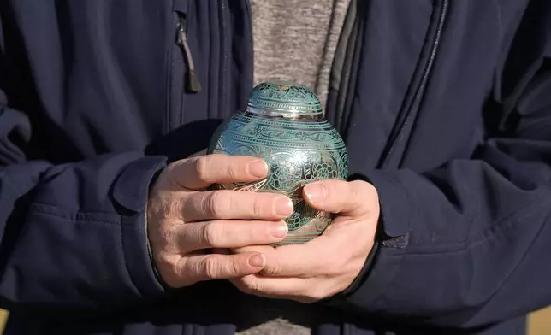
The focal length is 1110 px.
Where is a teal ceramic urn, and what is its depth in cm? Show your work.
Location: (287, 149)
Edges: (257, 85), (322, 231)
Size in pixels = sqrt((322 - 257)**2 + (231 - 85)**2) = 160 px
Real size ~ 10.4 cm
Depth = focal length * real size / size in pixels = 1110 * 10.4 / 160 = 72.2 cm
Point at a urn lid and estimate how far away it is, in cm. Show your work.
Location: (285, 101)
Edges: (249, 96), (321, 106)
Size in pixels = sqrt((321 - 249)**2 + (106 - 96)**2) = 73 px
Real size ~ 4.8 cm
Depth = focal length * real size / size in pixels = 1110 * 4.8 / 73 = 73.0 cm
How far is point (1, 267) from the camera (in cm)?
78.8
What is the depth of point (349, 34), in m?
0.80
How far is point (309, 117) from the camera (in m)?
0.73
